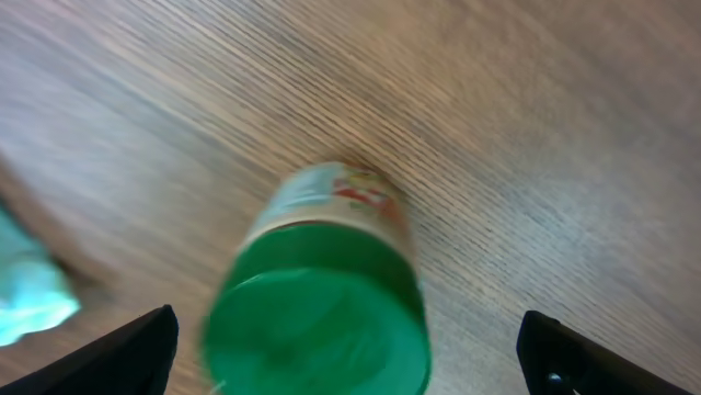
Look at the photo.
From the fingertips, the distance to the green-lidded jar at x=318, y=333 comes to 10 millimeters.
